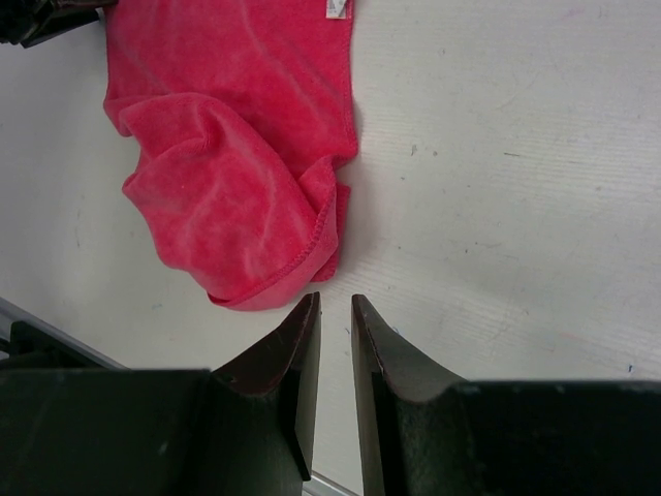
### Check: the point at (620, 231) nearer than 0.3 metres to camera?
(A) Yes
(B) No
A

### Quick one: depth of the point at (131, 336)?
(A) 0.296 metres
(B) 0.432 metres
B

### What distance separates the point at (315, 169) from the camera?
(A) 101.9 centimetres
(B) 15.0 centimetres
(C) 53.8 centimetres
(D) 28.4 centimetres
D

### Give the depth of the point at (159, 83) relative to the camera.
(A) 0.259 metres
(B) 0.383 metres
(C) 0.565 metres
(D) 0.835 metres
B

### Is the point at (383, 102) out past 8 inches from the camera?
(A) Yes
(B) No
A

